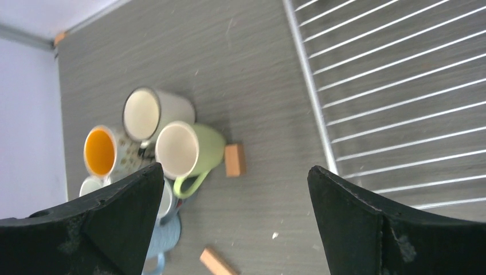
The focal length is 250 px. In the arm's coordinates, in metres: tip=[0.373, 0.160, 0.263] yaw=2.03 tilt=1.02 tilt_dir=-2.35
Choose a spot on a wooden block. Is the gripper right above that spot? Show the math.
Wooden block: at (235, 161)
Where the gripper would land: (315, 161)
Offset right in the picture ≈ -0.123 m
Offset up in the picture ≈ -0.001 m
Picture right, in the arm's axes = (cos(yaw), sin(yaw)) = (cos(2.03), sin(2.03)) = (-0.443, 0.896)
Picture up, in the arm's axes = (-sin(yaw), cos(yaw)) = (-0.896, -0.443)
Move = offset right × picture right + offset up × picture up = -0.123 × (-0.443, 0.896) + (-0.001) × (-0.896, -0.443) = (0.055, -0.110) m
New position = tip + move = (0.373, 0.160) + (0.055, -0.110) = (0.428, 0.050) m
Distance to move = √(0.055² + (-0.110)²) = 0.123 m
Lined up (within 0.02 m)? 0.123 ≥ 0.02, so no
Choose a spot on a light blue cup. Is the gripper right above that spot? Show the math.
Light blue cup: at (166, 234)
Where the gripper would land: (315, 161)
Offset right in the picture ≈ -0.262 m
Offset up in the picture ≈ -0.135 m
Picture right, in the arm's axes = (cos(yaw), sin(yaw)) = (cos(2.03), sin(2.03)) = (-0.443, 0.896)
Picture up, in the arm's axes = (-sin(yaw), cos(yaw)) = (-0.896, -0.443)
Move = offset right × picture right + offset up × picture up = -0.262 × (-0.443, 0.896) + (-0.135) × (-0.896, -0.443) = (0.237, -0.175) m
New position = tip + move = (0.373, 0.160) + (0.237, -0.175) = (0.610, -0.015) m
Distance to move = √(0.237² + (-0.175)²) = 0.295 m
Lined up (within 0.02 m)? 0.295 ≥ 0.02, so no
